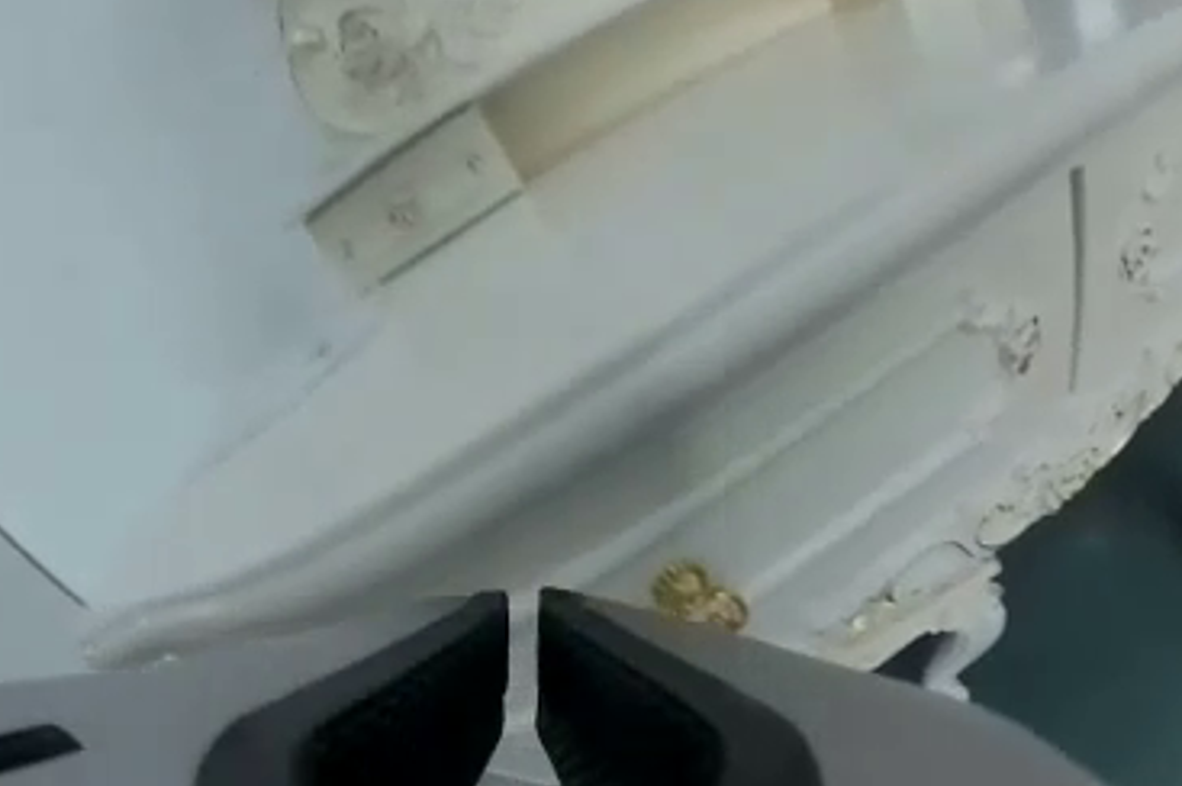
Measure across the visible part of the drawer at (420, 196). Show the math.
Physical span: about 16.6 cm
Edge pixels: (330, 257), (499, 144)
Apparent span = sqrt((499 - 330)^2 + (257 - 144)^2) = 203 px
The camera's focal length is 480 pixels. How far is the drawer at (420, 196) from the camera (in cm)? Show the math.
Distance from the camera = focal length * physical span / apparent span = 480 * 16.6 / 203 = 39.3 cm
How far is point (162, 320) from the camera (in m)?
0.550
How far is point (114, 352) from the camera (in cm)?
56.3
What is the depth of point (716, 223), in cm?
15.0
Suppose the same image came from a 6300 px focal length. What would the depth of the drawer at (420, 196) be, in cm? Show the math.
Distance from the camera = focal length * physical span / apparent span = 6300 * 16.6 / 203 = 515.2 cm
